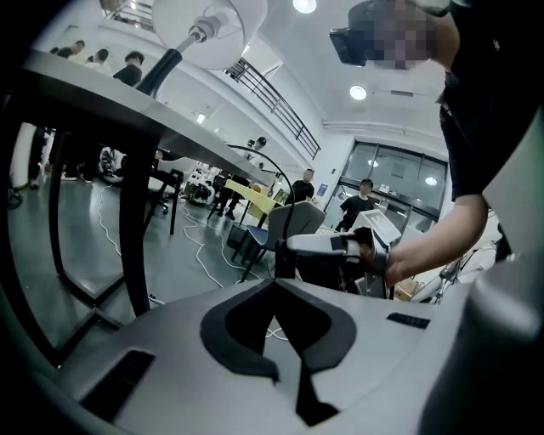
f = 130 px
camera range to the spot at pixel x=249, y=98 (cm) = 234
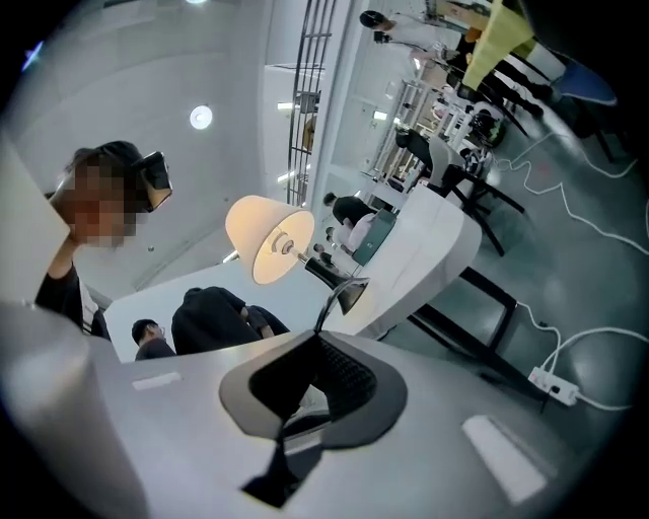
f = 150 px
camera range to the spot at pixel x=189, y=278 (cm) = 202
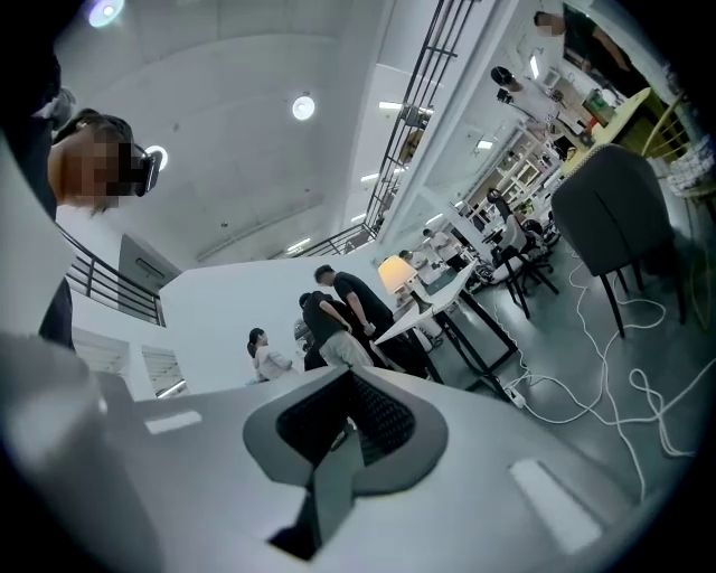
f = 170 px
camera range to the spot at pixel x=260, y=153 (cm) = 358
